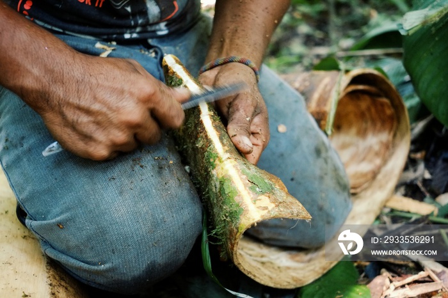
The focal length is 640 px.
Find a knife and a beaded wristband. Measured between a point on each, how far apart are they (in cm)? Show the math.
Knife: pixel (186, 105), depth ≈ 66.1 cm
Beaded wristband: pixel (228, 61), depth ≈ 74.4 cm
Offset across the image ≈ 7.2 cm
Depth offset = 74.4 − 66.1 = 8.3 cm
Straight-line distance = √(offset across the image² + depth offset²) = √(7.2² + 8.3²) = 11.0 cm
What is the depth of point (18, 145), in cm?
66.9
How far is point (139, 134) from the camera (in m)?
0.631
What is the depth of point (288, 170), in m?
0.796
